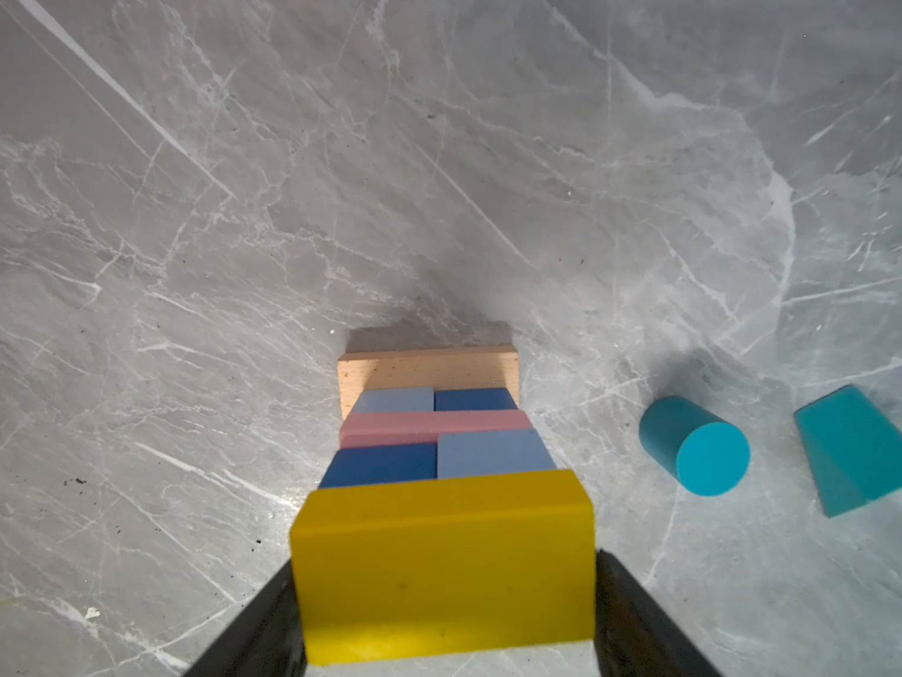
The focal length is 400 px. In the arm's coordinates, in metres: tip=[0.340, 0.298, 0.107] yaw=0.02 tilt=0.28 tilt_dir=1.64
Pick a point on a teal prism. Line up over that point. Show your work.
Teal prism: at (860, 447)
Spot straight below the gripper: (447, 574)
Offset right in the image ~ 0.180 m
Offset up in the image ~ -0.006 m (measured parallel to the ground, though from here the point appears above the landing spot)
Image right, in the arm's axes = (cos(yaw), sin(yaw)) = (cos(0.02), sin(0.02)) = (1.000, 0.020)
Image up, in the arm's axes = (-sin(yaw), cos(yaw)) = (-0.020, 1.000)
Move = offset right * image right + offset up * image up = 0.180 * (1.000, 0.020) + (-0.006) * (-0.020, 1.000) = (0.180, -0.002) m
Target = tip + move = (0.340, 0.298) + (0.180, -0.002) = (0.520, 0.296) m
Length of the move = sqrt(0.180**2 + (-0.002)**2) = 0.180 m
Lined up before the move (within 0.02 m)? 0.180 >= 0.02, so no
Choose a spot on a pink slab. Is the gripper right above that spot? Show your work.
Pink slab: at (430, 425)
Spot straight below the gripper: (447, 574)
Offset right in the image ~ -0.006 m
Offset up in the image ~ 0.020 m
Image right, in the arm's axes = (cos(yaw), sin(yaw)) = (cos(0.02), sin(0.02)) = (1.000, 0.020)
Image up, in the arm's axes = (-sin(yaw), cos(yaw)) = (-0.020, 1.000)
Move = offset right * image right + offset up * image up = -0.006 * (1.000, 0.020) + 0.020 * (-0.020, 1.000) = (-0.006, 0.020) m
Target = tip + move = (0.340, 0.298) + (-0.006, 0.020) = (0.334, 0.318) m
Length of the move = sqrt((-0.006)**2 + 0.020**2) = 0.021 m
Lined up (within 0.02 m)? 0.021 >= 0.02, so no
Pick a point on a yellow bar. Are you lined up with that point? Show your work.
Yellow bar: at (436, 525)
Spot straight below the gripper: (447, 574)
Offset right in the image ~ -0.002 m
Offset up in the image ~ 0.020 m
Image right, in the arm's axes = (cos(yaw), sin(yaw)) = (cos(0.02), sin(0.02)) = (1.000, 0.020)
Image up, in the arm's axes = (-sin(yaw), cos(yaw)) = (-0.020, 1.000)
Move = offset right * image right + offset up * image up = -0.002 * (1.000, 0.020) + 0.020 * (-0.020, 1.000) = (-0.002, 0.020) m
Target = tip + move = (0.340, 0.298) + (-0.002, 0.020) = (0.338, 0.318) m
Length of the move = sqrt((-0.002)**2 + 0.020**2) = 0.02010 m
Lined up (within 0.02 m)? 0.02010 >= 0.02, so no
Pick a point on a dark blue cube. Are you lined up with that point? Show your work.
Dark blue cube: at (473, 401)
Spot straight below the gripper: (447, 574)
Offset right in the image ~ 0.009 m
Offset up in the image ~ 0.020 m
Image right, in the arm's axes = (cos(yaw), sin(yaw)) = (cos(0.02), sin(0.02)) = (1.000, 0.020)
Image up, in the arm's axes = (-sin(yaw), cos(yaw)) = (-0.020, 1.000)
Move = offset right * image right + offset up * image up = 0.009 * (1.000, 0.020) + 0.020 * (-0.020, 1.000) = (0.009, 0.020) m
Target = tip + move = (0.340, 0.298) + (0.009, 0.020) = (0.349, 0.318) m
Length of the move = sqrt(0.009**2 + 0.020**2) = 0.022 m
Lined up (within 0.02 m)? 0.022 >= 0.02, so no
